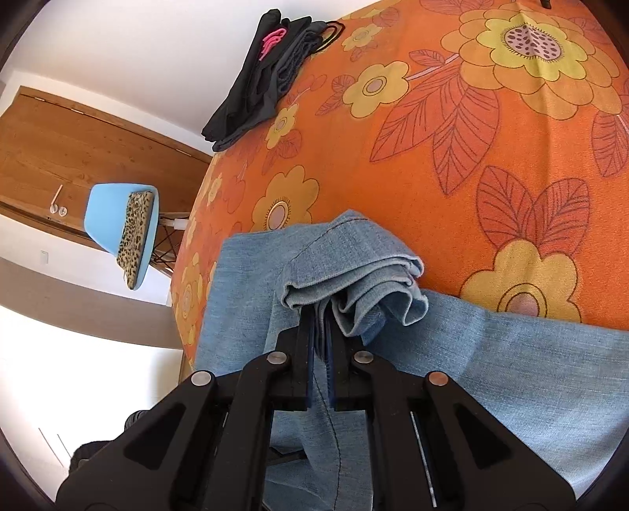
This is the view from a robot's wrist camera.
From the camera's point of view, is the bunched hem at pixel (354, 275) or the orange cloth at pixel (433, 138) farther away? the orange cloth
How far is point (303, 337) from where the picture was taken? about 3.6 in
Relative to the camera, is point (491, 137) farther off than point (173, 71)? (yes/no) no
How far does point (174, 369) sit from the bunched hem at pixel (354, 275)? about 69.5 in
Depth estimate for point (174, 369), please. about 51.4 in
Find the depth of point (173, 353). about 50.1 in
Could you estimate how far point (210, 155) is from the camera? about 63.7 in
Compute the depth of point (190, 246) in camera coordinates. about 17.8 in
